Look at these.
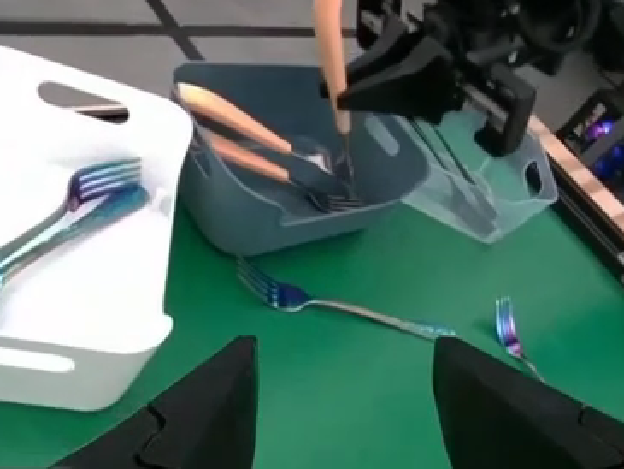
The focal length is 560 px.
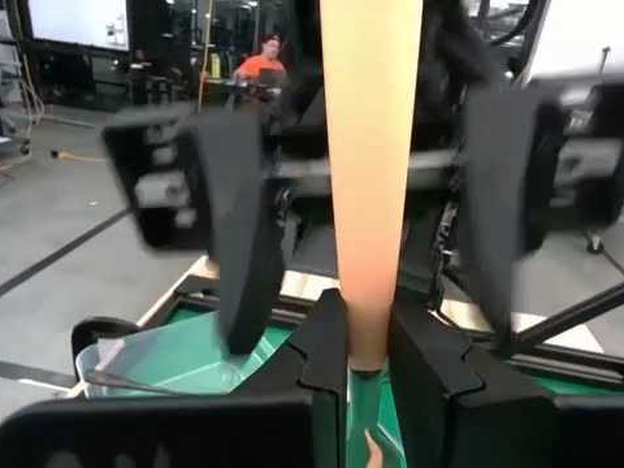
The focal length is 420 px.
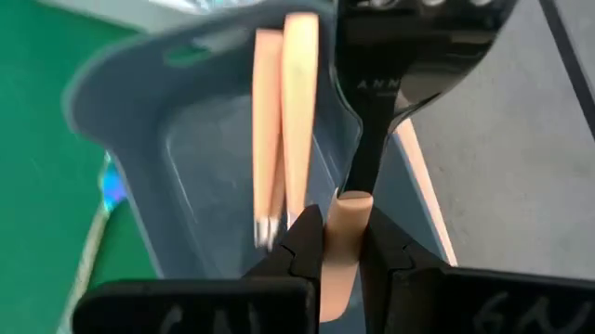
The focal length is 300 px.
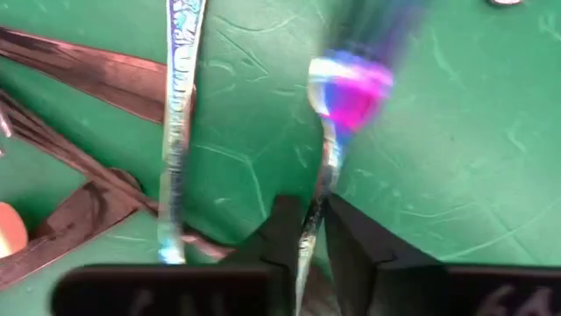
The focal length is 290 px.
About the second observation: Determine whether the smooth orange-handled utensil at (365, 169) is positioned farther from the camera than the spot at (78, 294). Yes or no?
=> no
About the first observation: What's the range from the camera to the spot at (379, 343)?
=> 43.2 cm
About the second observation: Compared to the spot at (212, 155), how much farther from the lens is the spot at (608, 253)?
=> 311.5 cm
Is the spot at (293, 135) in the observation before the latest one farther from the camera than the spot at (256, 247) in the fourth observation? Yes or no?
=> yes
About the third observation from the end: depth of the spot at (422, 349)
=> 7.4 cm
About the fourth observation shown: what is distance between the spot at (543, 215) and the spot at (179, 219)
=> 14.0 cm
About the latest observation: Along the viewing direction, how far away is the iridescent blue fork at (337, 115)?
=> 9.2 cm
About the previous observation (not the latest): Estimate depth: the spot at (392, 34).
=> 7.2 cm
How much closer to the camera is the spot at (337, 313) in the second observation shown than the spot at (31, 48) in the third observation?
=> 11.7 cm
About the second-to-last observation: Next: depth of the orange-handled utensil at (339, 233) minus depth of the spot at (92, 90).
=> -5.1 cm
